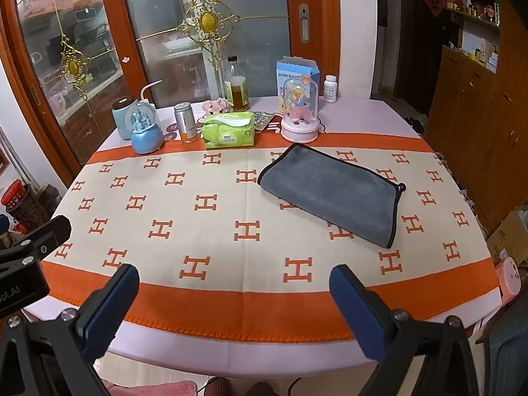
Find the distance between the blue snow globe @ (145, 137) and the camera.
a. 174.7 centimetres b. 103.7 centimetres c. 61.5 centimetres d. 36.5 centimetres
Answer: c. 61.5 centimetres
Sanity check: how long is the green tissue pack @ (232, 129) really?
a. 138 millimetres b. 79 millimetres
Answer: a. 138 millimetres
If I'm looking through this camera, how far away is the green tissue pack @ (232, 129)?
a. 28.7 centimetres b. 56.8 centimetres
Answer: b. 56.8 centimetres
